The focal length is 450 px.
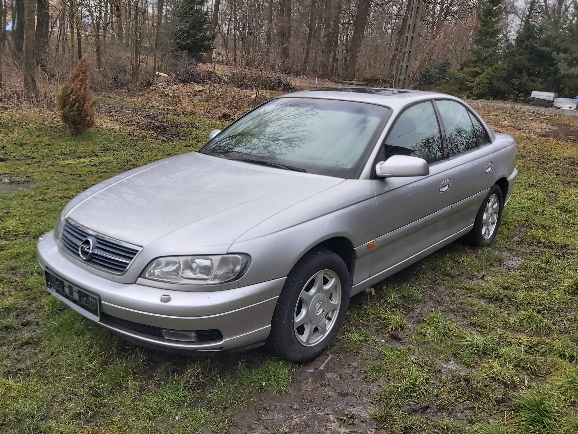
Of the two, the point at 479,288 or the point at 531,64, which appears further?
the point at 531,64

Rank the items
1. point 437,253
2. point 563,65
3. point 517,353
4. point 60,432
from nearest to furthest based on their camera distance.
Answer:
point 60,432 < point 517,353 < point 437,253 < point 563,65

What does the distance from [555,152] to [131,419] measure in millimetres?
11318

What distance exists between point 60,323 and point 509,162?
4.46m

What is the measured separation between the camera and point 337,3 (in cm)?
2505

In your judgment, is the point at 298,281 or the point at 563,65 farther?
the point at 563,65

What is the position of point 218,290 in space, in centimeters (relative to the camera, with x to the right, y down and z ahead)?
(-35, 36, 222)

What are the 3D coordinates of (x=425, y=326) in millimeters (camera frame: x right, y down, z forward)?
(977, 780, 3214)

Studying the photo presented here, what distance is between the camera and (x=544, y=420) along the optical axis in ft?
7.60

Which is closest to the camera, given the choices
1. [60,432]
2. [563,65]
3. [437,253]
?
[60,432]

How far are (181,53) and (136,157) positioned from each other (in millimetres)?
14214

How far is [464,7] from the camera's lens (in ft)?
88.9

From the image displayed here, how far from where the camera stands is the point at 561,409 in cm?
239

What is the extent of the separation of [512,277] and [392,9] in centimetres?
2766

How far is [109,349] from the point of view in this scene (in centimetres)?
270

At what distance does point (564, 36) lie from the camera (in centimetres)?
2192

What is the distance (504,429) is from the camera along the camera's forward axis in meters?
2.27

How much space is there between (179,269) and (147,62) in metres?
18.7

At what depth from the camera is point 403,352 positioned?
2.89 m

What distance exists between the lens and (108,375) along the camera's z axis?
8.12ft

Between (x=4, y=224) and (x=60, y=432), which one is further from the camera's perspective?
(x=4, y=224)

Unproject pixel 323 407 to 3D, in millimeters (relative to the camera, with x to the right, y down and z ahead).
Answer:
(187, 1026, 2418)

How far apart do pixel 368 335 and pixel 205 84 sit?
15.4 metres
